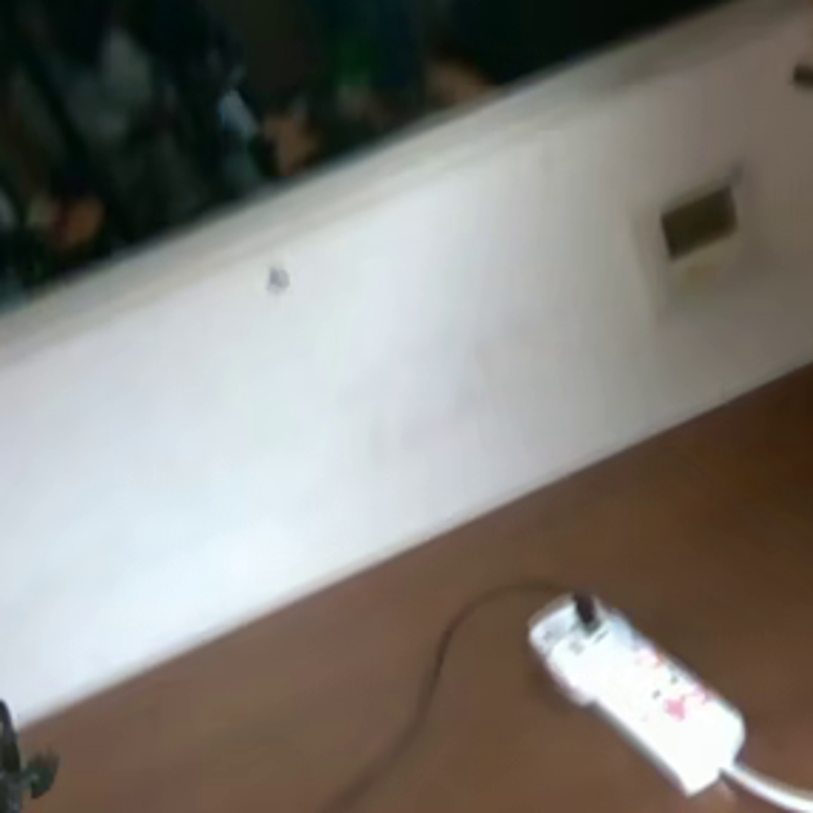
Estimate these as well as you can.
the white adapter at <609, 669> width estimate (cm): 6.7
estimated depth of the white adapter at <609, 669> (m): 0.717
